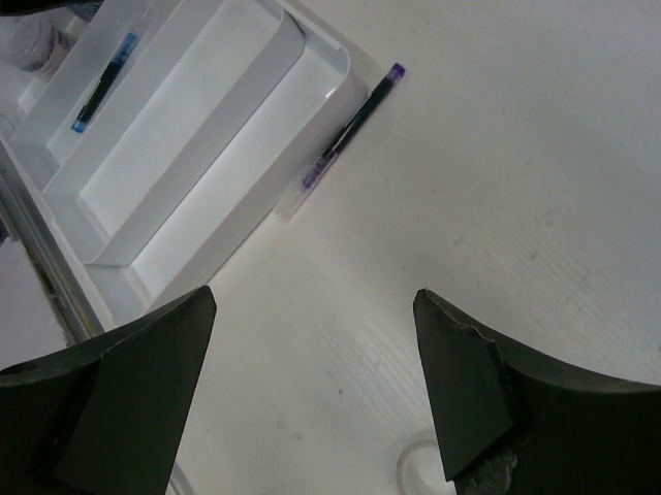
Operator: how far is the bottle at (35, 46) in front of gripper along the direction its pointing
In inches, please. Leave out the unit.
Robot: 12.0
Operator: need to line the fingers up with the bottle at (35, 46), which way, left or right?
Robot: left
Operator: How far is the purple pen beyond where the jaws currently end, along the gripper axis? In inches, please. Leave out the unit.
Robot: 6.4
